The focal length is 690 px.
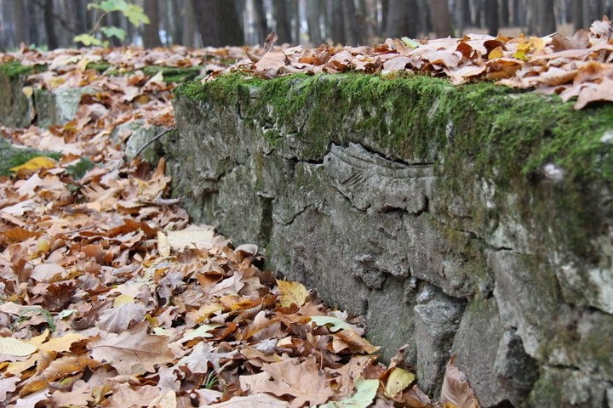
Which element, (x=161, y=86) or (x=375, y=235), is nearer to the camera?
(x=375, y=235)

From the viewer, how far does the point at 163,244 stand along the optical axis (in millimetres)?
4252

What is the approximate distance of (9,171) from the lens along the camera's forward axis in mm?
5816

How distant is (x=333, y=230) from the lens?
318cm

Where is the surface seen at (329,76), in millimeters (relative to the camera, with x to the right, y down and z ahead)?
(103, -584, 3175)

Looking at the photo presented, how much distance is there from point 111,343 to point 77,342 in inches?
7.6

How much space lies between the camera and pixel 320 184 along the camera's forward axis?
10.7 ft

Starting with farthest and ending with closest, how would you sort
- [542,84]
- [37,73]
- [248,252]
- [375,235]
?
[37,73] > [248,252] > [375,235] > [542,84]

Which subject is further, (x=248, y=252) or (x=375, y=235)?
(x=248, y=252)

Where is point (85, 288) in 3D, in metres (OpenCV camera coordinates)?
(-1.21, 0.46, 3.82)

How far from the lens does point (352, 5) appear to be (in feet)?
42.9

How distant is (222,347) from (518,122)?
1.59 meters

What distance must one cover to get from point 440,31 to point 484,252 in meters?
9.04

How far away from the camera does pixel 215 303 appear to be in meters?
3.33

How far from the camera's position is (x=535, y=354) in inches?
77.0

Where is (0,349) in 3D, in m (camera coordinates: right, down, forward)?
(-1.38, 0.66, 3.15)

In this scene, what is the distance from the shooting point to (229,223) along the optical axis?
4.33 m

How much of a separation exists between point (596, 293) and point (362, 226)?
1302 millimetres

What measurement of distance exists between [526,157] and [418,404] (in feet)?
3.22

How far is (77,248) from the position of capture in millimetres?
4279

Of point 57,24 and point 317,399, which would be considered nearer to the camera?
point 317,399

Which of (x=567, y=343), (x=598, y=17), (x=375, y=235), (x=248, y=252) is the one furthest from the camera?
(x=598, y=17)

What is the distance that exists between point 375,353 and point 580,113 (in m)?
1.39
